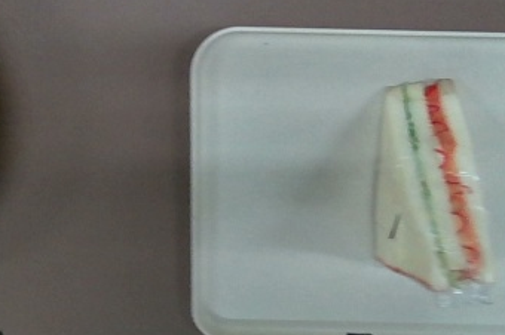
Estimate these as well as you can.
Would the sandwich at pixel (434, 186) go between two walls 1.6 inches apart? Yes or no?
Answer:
No.
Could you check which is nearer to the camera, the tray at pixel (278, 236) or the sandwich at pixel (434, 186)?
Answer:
sandwich
